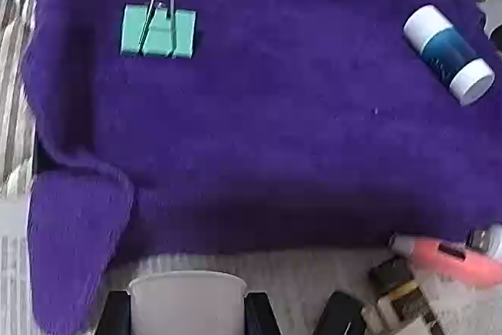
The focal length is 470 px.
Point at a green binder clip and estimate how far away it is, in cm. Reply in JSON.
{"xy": [153, 28], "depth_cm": 25.9}
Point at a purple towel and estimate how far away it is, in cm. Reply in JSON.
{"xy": [302, 126], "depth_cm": 25.7}
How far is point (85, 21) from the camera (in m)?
0.258
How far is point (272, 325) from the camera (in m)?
0.102
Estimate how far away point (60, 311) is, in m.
0.163
